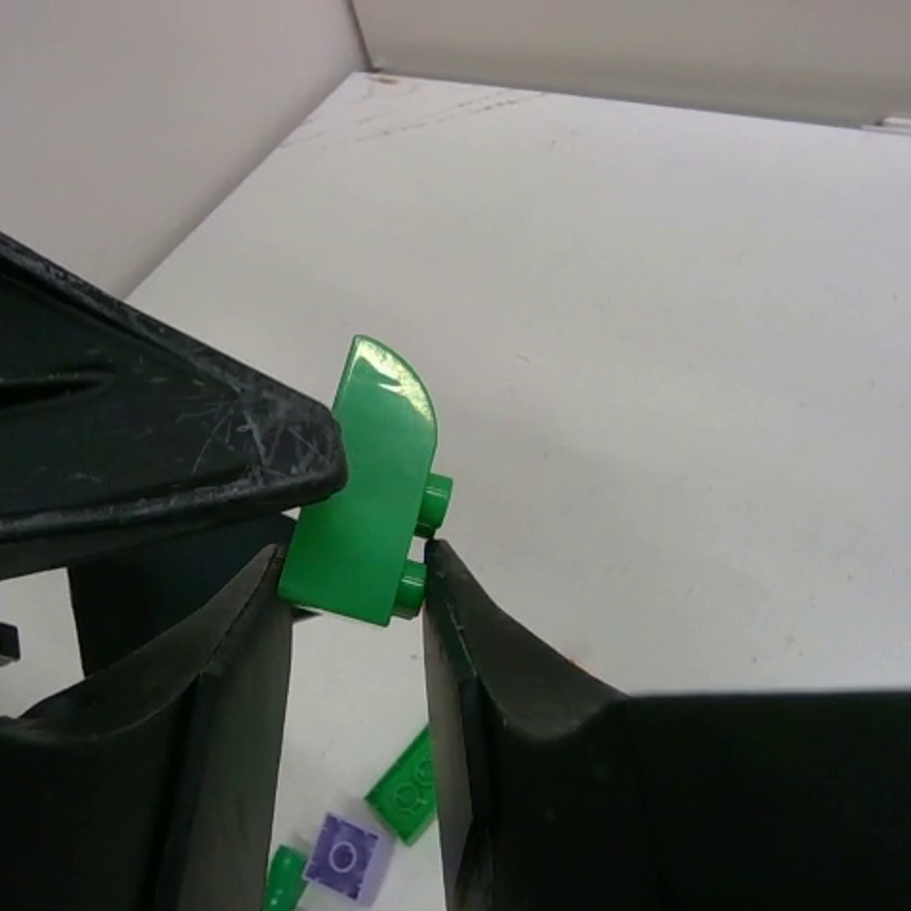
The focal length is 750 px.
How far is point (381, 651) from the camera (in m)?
0.428
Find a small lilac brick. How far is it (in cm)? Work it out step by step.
Position in the image: (350, 856)
Opposite edges: (315, 847), (383, 872)
Size in the image = sqrt((383 - 315)^2 + (872 - 847)^2) = 72 px
Actual size: about 3.4 cm
Depth = focal length * actual size / size in the image = 750 * 3.4 / 72 = 35.4 cm
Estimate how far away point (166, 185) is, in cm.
72.3
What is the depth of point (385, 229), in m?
0.642
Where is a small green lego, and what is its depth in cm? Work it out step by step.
Position in the image: (350, 569)
Opposite edges: (344, 613), (415, 373)
Size in the image = sqrt((415 - 344)^2 + (613 - 373)^2) = 250 px
Actual size: about 4.2 cm
Depth = focal length * actual size / size in the image = 750 * 4.2 / 250 = 12.6 cm
